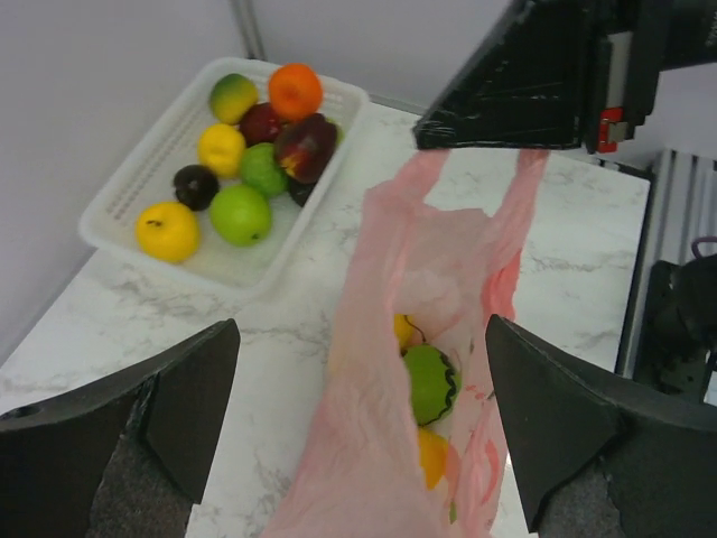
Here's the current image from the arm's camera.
Input: If you scanned the image starting at its right edge, which would you reach last, the green apple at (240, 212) or the small yellow fruit at (431, 445)?
Output: the green apple
Input: In standard pixel coordinates, does the green apple have a smaller x-coordinate than the small yellow fruit at (431, 445)?
Output: yes
